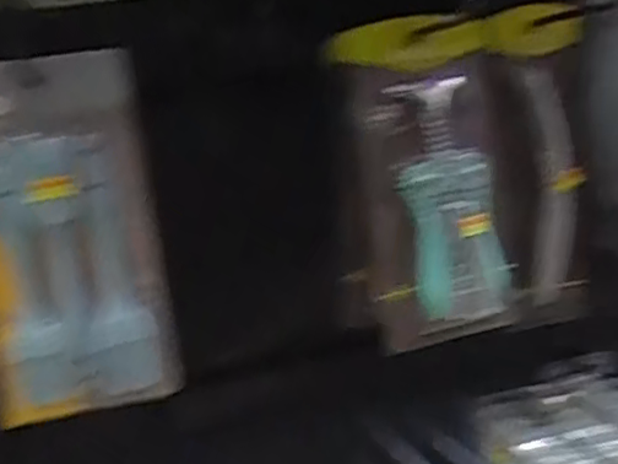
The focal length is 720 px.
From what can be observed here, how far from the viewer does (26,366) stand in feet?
1.502

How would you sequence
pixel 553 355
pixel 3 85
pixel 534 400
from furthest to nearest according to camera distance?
pixel 553 355 > pixel 534 400 > pixel 3 85

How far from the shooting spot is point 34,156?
0.432 metres

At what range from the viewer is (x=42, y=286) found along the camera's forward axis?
0.454m

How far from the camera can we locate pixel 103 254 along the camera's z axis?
1.497 ft

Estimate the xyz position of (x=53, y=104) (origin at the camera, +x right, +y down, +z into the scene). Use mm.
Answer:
(-156, -78, 437)

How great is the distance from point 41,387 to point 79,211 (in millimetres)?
118

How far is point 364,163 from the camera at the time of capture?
51.0 cm

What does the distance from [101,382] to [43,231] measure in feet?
0.347

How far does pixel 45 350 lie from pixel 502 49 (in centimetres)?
39.1

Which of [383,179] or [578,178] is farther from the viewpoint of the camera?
[578,178]

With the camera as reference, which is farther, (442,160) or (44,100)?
(442,160)

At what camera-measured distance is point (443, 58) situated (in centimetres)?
52.1

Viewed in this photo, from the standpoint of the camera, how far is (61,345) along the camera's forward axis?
461 millimetres

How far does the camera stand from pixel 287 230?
1.860 ft

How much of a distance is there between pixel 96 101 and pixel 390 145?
196 millimetres

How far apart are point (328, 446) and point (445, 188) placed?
34.2cm

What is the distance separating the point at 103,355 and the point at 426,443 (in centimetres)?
23.0

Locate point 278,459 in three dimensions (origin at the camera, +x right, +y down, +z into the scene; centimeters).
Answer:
(-3.1, 23.7, 75.4)

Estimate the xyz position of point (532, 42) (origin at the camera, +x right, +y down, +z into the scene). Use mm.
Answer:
(173, -147, 568)

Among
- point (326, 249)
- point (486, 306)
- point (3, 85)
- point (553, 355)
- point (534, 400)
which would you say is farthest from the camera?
point (553, 355)

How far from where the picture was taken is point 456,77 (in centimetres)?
51.6

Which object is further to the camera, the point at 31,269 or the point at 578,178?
the point at 578,178
